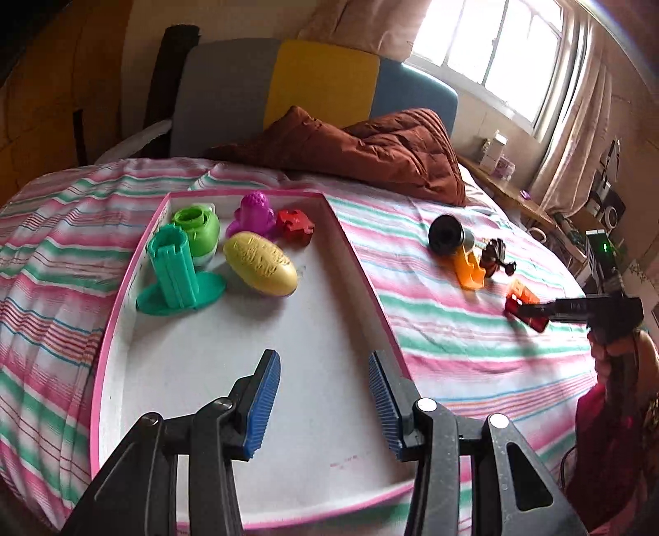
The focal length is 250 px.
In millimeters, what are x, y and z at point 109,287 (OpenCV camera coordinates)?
(-197, -1, 171)

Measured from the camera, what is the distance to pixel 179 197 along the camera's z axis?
240 mm

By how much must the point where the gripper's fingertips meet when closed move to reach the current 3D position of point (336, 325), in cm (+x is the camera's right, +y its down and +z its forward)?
(1.0, -0.6, 6.4)

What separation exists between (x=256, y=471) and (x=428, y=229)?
381 mm

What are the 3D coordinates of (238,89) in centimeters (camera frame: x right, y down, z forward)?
(-30.7, -71.0, 66.1)

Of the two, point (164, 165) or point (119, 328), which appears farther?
point (164, 165)

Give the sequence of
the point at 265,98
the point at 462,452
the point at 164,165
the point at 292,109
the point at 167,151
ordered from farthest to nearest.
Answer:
the point at 167,151
the point at 265,98
the point at 164,165
the point at 292,109
the point at 462,452

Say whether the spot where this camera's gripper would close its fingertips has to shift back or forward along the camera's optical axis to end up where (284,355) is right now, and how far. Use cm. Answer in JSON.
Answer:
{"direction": "forward", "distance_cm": 3.7}

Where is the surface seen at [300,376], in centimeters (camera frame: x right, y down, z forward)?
(-1.5, 5.8, 15.9)

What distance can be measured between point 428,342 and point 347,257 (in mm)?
106

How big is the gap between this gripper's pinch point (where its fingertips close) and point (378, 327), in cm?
6.0

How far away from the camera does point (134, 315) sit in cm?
15.4

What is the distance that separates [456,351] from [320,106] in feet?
2.913

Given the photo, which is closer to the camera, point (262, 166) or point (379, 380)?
point (379, 380)

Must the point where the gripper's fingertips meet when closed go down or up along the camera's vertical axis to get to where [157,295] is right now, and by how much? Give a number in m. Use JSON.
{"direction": "up", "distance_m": 0.029}

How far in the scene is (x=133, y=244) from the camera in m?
0.214

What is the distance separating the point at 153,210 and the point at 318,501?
0.341 meters

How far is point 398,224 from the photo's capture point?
350 millimetres

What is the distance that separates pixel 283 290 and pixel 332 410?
0.091 m

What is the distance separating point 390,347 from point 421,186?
389mm

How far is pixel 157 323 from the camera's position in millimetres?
159

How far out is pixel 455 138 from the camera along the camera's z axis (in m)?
1.063

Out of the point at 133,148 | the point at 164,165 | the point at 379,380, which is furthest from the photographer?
the point at 133,148

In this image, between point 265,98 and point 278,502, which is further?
point 265,98

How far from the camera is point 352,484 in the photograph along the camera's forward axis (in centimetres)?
11.5

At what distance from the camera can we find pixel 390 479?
119 mm

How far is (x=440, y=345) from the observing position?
8.25 inches
